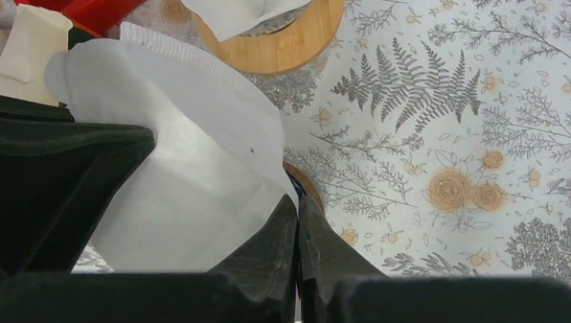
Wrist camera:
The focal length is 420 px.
Who's farther from the camera here, the point at column 246, row 178 or the point at column 454, row 122?
=> The point at column 454, row 122
Find the distance between the point at column 414, row 16 and the camera.
=> 0.440 m
Find the distance between the point at column 533, row 175 and the camera.
=> 0.419 m
How far off is the point at column 412, row 22 from whoever took this picture?
=> 0.440 m
Give me the direct distance from the point at column 454, row 122 to the point at column 485, row 50.
=> 0.083 m
how far away is the point at column 533, row 175 from the point at column 412, row 22
=> 0.206 m
